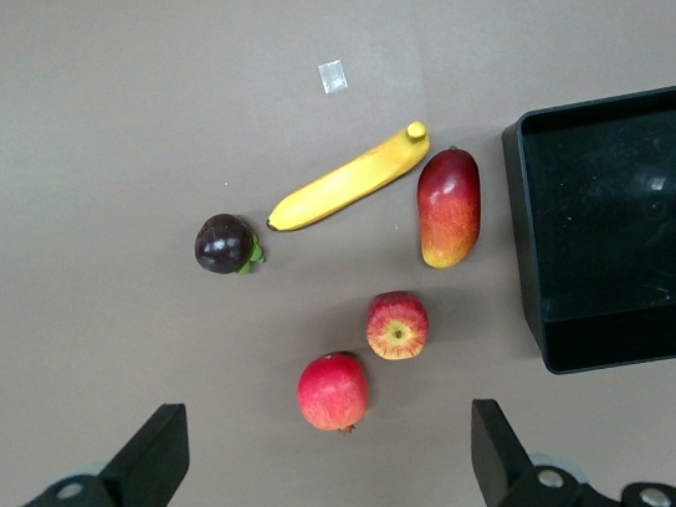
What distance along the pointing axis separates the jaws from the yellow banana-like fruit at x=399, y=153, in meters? The yellow banana-like fruit at x=399, y=153: 0.31m.
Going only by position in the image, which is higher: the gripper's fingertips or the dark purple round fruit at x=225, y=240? The dark purple round fruit at x=225, y=240 is higher in the image.
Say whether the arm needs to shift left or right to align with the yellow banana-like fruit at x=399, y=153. My answer: right.
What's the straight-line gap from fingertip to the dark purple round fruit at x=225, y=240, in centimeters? The dark purple round fruit at x=225, y=240 is 35cm away.
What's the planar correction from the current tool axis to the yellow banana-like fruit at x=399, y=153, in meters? Move the gripper 0.04m to the right and 0.11m up.
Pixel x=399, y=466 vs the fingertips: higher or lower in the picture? Pixel x=399, y=466 is lower in the picture.
